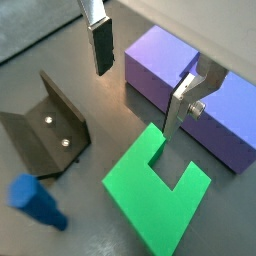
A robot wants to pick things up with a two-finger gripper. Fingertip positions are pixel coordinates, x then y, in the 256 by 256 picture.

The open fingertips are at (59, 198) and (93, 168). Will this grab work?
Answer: No

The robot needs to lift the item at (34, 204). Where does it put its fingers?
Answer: [[21, 234], [54, 178]]

